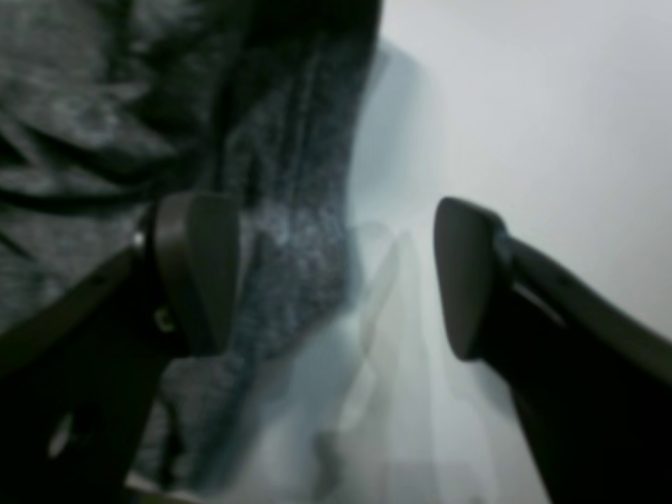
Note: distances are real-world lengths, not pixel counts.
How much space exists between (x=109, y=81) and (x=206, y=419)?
124mm

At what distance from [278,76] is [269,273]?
0.231 ft

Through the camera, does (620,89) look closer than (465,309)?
No

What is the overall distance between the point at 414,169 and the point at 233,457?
0.13 m

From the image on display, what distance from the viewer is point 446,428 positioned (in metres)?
0.15

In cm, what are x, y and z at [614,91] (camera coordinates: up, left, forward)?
(5.7, -9.8, 13.4)

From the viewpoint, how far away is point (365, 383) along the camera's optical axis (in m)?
0.15

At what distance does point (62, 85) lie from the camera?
4.95 inches

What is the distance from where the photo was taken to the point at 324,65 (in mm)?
137

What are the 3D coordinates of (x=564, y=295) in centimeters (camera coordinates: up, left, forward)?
(-0.8, -4.0, 6.8)

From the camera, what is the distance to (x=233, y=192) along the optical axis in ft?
0.46

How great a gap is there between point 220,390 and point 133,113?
98 millimetres

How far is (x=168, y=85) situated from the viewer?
0.361 feet

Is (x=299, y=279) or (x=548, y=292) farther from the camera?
(x=299, y=279)

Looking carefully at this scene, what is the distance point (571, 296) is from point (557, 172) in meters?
0.09

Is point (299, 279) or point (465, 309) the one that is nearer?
point (465, 309)

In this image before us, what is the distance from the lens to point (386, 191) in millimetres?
143

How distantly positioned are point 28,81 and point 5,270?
0.231 feet

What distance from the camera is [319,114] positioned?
138 mm

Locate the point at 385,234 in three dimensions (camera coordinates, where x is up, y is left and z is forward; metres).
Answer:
(0.007, -0.018, 0.143)

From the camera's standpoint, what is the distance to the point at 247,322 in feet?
0.43
